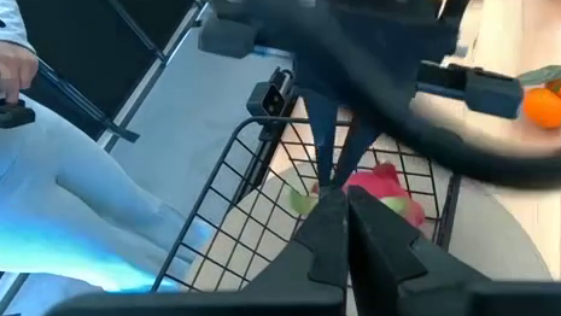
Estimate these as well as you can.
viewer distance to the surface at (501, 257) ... 0.3 meters
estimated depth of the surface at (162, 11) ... 2.6 meters
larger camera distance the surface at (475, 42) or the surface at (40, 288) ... The surface at (40, 288)
